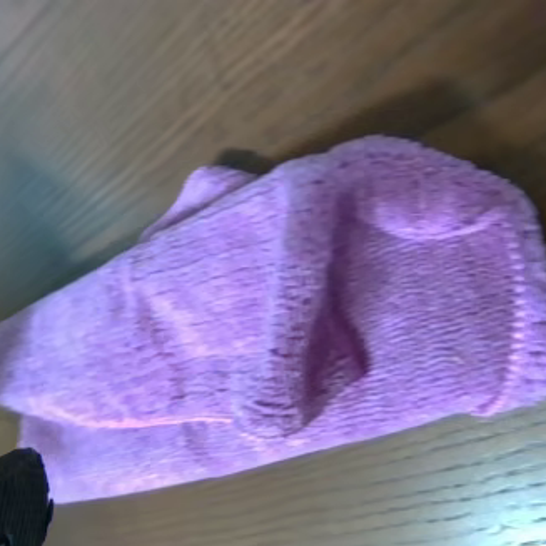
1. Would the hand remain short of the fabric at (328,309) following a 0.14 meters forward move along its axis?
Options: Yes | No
No
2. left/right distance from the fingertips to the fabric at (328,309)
0.006 meters right
